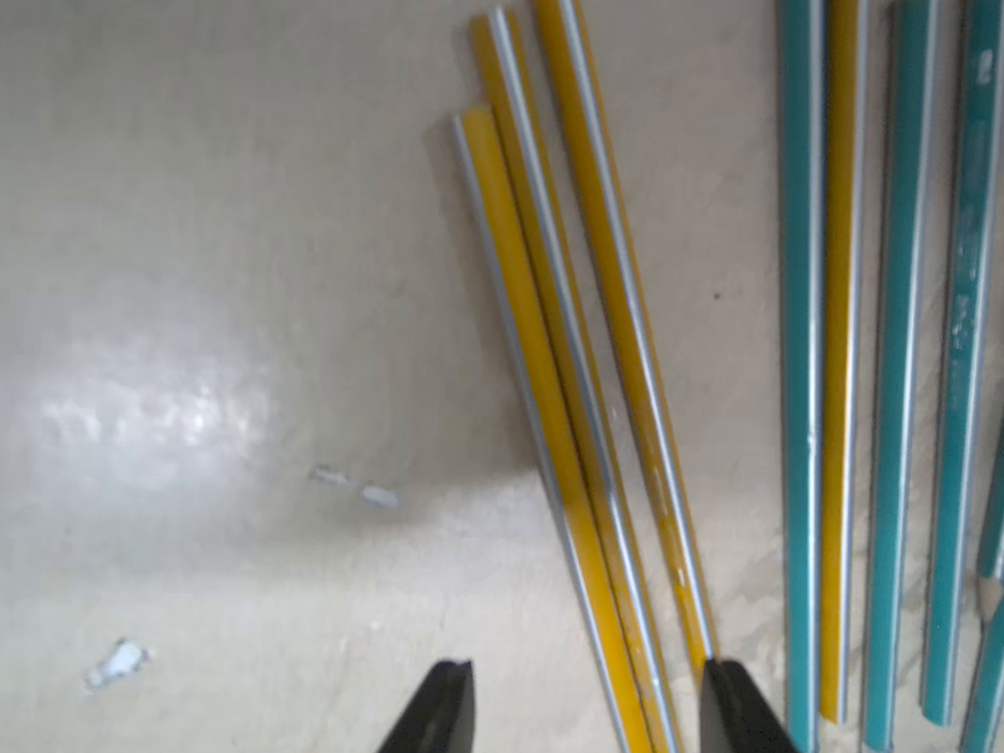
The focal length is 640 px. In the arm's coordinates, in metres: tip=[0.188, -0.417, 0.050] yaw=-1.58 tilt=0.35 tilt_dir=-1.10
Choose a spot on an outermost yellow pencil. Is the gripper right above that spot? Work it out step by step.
Outermost yellow pencil: at (479, 141)
Where the gripper would land: (547, 562)
Error right in the image ≈ -0.010 m
Error up in the image ≈ 0.073 m
Image right, in the arm's axes = (cos(yaw), sin(yaw)) = (cos(-1.58), sin(-1.58)) = (-0.009, -1.000)
Image up, in the arm's axes = (-sin(yaw), cos(yaw)) = (1.000, -0.009)
Move = error right * image right + error up * image up = -0.010 * (-0.009, -1.000) + 0.073 * (1.000, -0.009) = (0.073, 0.009) m
New position = tip + move = (0.188, -0.417) + (0.073, 0.009) = (0.261, -0.408) m
Distance to move = sqrt(0.073^2 + 0.009^2) = 0.074 m
Lined up (within 0.02 m)? 0.074 >= 0.02, so no
